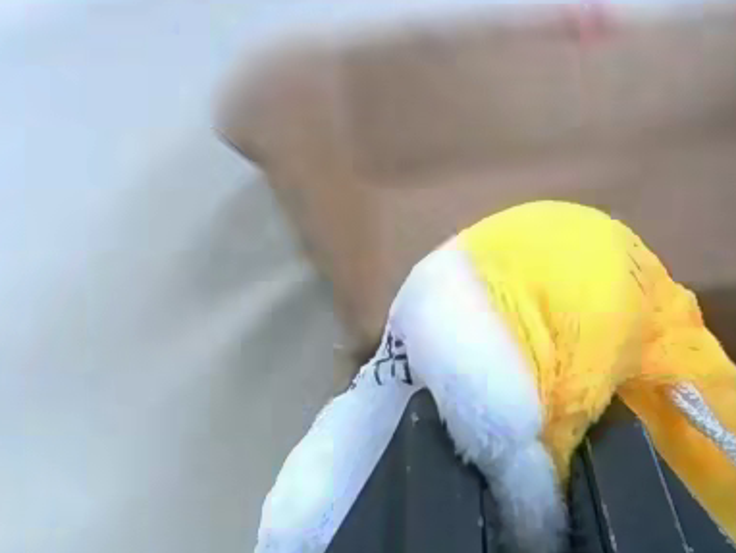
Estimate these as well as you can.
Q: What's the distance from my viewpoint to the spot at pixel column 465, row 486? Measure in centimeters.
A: 6.5
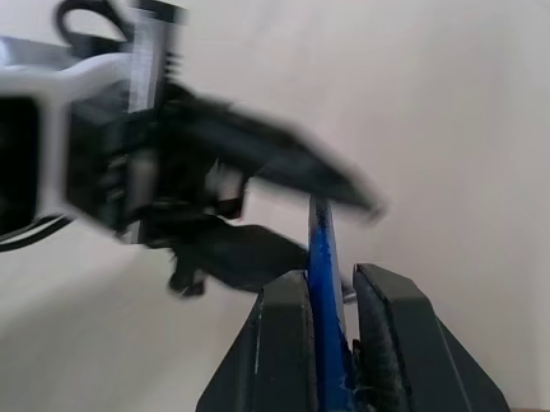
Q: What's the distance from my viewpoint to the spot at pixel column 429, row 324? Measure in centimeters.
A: 7.0
